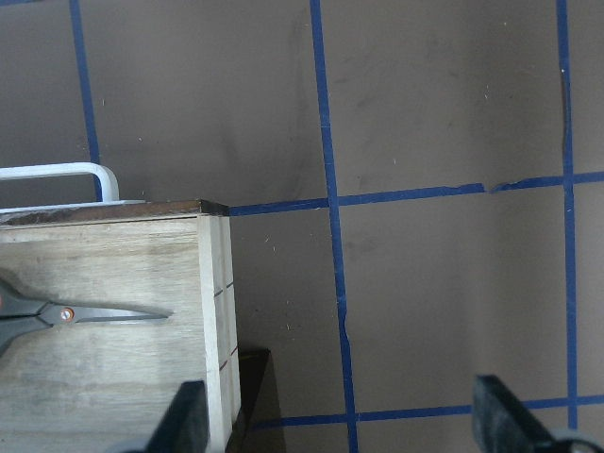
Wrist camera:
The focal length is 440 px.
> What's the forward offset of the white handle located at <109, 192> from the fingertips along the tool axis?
6.4 inches.
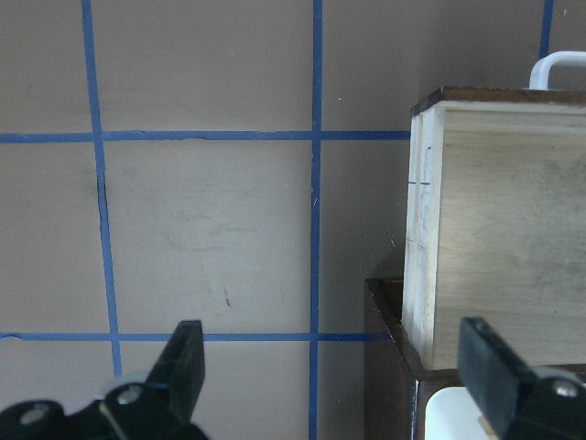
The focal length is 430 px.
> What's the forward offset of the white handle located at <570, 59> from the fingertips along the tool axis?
7.6 inches.
